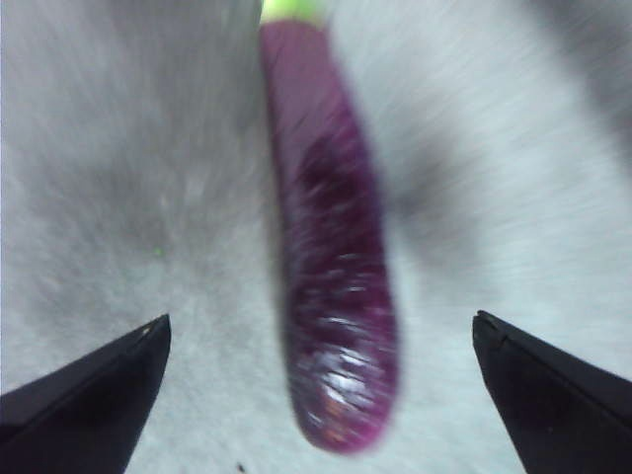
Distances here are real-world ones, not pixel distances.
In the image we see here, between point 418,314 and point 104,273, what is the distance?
0.402 feet

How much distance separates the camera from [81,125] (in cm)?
17.1

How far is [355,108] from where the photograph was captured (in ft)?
0.592

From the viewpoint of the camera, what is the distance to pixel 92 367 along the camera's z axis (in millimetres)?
97

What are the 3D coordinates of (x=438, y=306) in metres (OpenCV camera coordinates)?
(0.047, 0.028, 0.181)

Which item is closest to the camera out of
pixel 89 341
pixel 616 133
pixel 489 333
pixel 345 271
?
pixel 489 333

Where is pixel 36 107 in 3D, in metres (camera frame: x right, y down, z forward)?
(-0.108, -0.049, 0.170)

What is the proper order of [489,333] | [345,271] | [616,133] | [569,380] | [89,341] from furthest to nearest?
[616,133] > [89,341] > [345,271] > [489,333] > [569,380]

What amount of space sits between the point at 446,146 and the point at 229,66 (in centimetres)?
9.2

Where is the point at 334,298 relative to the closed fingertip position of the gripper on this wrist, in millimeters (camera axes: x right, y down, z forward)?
(4, -7, 10)

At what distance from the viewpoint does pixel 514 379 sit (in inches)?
4.34

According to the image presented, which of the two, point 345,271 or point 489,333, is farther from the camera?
point 345,271

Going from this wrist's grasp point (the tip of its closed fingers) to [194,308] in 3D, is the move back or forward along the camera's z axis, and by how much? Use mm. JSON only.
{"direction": "forward", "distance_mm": 40}

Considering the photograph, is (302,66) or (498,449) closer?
(302,66)

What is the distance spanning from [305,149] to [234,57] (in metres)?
0.058

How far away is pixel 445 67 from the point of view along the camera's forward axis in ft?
0.604

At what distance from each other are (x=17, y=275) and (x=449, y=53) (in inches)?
7.44

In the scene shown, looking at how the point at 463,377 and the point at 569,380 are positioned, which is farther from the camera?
the point at 463,377

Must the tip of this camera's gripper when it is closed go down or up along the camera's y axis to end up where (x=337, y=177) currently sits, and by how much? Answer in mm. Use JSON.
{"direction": "up", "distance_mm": 47}

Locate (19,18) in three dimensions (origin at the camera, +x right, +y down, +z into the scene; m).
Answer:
(-0.116, -0.084, 0.171)

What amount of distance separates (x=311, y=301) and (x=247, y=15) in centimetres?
11.7

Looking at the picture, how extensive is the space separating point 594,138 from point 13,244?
23.4 centimetres

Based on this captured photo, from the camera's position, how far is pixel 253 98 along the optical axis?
177 mm

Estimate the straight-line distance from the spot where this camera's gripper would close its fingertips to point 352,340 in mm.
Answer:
14

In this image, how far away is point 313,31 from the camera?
0.160 meters

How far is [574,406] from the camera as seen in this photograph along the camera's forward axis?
89mm

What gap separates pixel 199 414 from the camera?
172 millimetres
